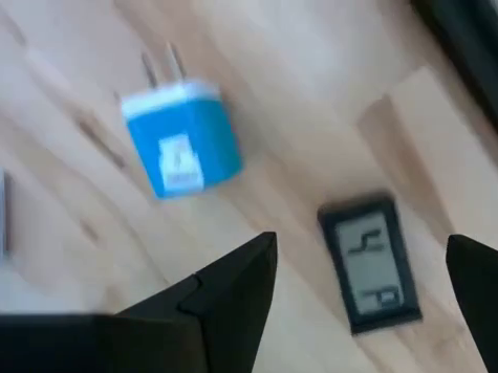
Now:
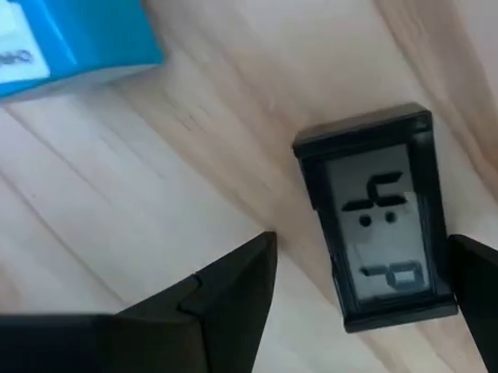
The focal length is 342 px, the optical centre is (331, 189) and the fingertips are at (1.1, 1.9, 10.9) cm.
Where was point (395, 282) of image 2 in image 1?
[382, 300]
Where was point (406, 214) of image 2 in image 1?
[385, 255]
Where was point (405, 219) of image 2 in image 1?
[385, 259]
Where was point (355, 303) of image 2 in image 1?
[357, 316]
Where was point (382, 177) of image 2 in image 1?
[369, 234]
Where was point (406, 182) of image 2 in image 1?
[384, 236]
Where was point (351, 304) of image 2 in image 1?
[355, 317]
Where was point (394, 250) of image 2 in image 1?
[380, 279]
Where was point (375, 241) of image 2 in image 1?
[368, 273]
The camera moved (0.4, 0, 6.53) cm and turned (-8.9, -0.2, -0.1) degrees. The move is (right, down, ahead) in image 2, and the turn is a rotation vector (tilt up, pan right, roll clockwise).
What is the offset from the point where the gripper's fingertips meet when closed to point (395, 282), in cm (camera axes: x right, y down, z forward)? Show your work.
In image 1: (382, 300)
Lens distortion: small
Without the rotation = (382, 300) rotated by (8.9, 0.2, 0.1) degrees = (381, 244)
Shift in y = 244 - 282 = -38 px
Pixels from centre = 244 - 189 = 55 px
Depth = (focal length · move down - pixels from centre · move ahead) / shift = (342 · 0 - 55 · 6.53) / (-38) = (0 - 359.15) / (-38) = -359.15 / (-38) = 9.5 cm
Right of the camera = (x - centre x) · depth / focal length = (395 - 331) · 9.5 / 342 = 1.8 cm
Down from the camera = (y - centre y) · depth / focal length = (282 - 189) · 9.5 / 342 = 2.6 cm
Offset = (right, down, depth) - fingertips = (1.8, 2.6, 9.5) - (1.1, 1.9, 10.9) = (0.7, 0.7, -1.4) cm
Between the fingers? yes
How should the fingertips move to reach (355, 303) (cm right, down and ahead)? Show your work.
In image 1: (357, 316)
Lens distortion: small
Without the rotation = (357, 316) rotated by (8.9, 0.2, 0.1) degrees = (357, 258)
Shift in y = 258 - 303 = -45 px
Pixels from centre = 258 - 189 = 69 px
Depth = (focal length · move down - pixels from centre · move ahead) / shift = (342 · 0 - 69 · 6.53) / (-45) = (0 - 450.57) / (-45) = -450.57 / (-45) = 10.0 cm
Right of the camera = (x - centre x) · depth / focal length = (355 - 331) · 10.0 / 342 = 0.7 cm
Down from the camera = (y - centre y) · depth / focal length = (303 - 189) · 10.0 / 342 = 3.3 cm
Offset = (right, down, depth) - fingertips = (0.7, 3.3, 10.0) - (1.1, 1.9, 10.9) = (-0.4, 1.4, -0.9) cm
Between the fingers? maybe
